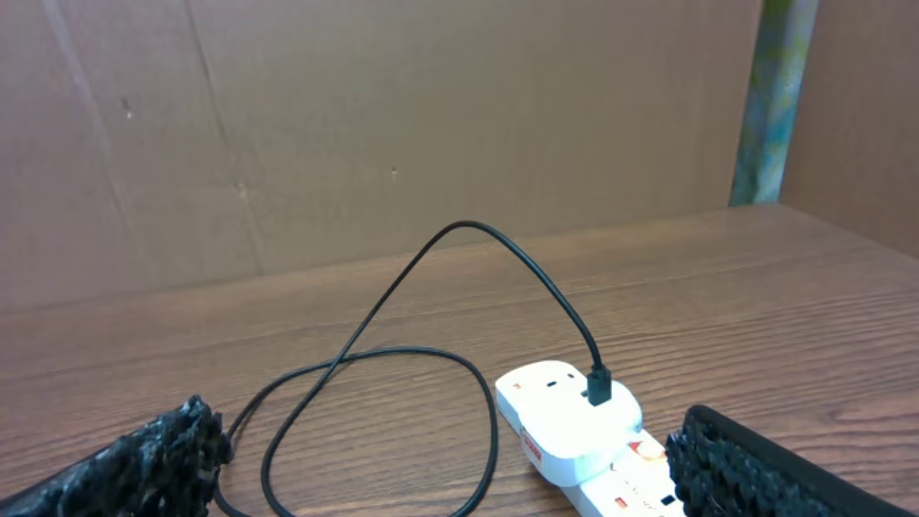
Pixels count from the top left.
<question>Determine, in the wrist camera frame, whether the TCP must shift up or down to point straight at the white power strip located at x=592, y=451.</question>
<answer>Down.</answer>
<question>After a 9 inches push forward along its pointing axis, is the end effector still shy of the white power strip located at x=592, y=451?</question>
<answer>No.</answer>
<question>How far left or right should I steer the arm to line up with the white power strip located at x=592, y=451? No need to be exact.</question>
<answer>3 inches to the right.</answer>
